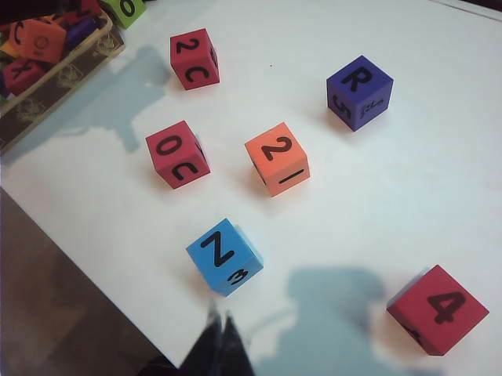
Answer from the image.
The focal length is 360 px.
If the wrist camera were aimed at the red block at (436, 311), which way should it pan to aim at the orange block at (278, 156), left or right?
left
If we keep only the pixel columns to the right of the red foam cube at (178, 158)'s center, is the blue block at (359, 89)'s center kept?
yes
Hit the blue block at (359, 89) from its right side, as seen in the image: would it move toward the picture's middle?
yes
If this photo were flipped top-to-bottom, would the red block at (436, 311) be to the left or right of the orange block at (278, 156)?
right
